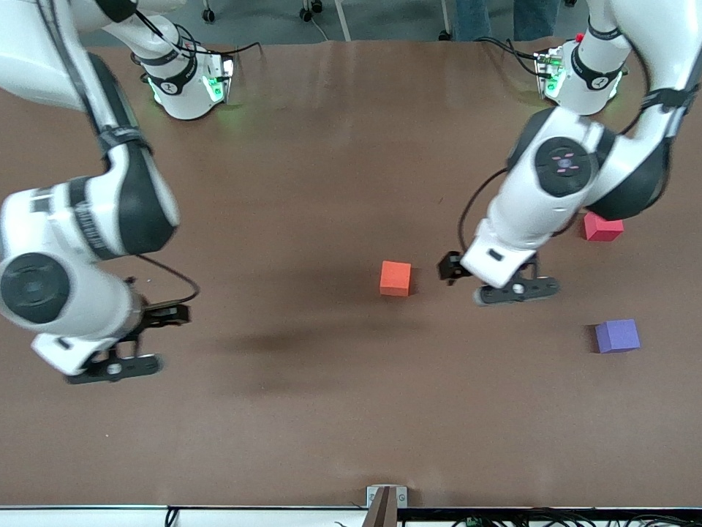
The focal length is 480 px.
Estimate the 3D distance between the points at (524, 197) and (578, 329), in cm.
63.8
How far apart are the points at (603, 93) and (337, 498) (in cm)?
114.2
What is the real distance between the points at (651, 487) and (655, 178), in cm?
70.2
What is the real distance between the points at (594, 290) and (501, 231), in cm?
60.4
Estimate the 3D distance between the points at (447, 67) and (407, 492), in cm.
107.1
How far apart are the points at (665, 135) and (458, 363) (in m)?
0.63
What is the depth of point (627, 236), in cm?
115.1
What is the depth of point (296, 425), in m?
1.01
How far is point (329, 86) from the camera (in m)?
1.31
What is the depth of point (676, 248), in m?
1.14
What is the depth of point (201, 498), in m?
0.96
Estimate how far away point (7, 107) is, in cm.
131.5
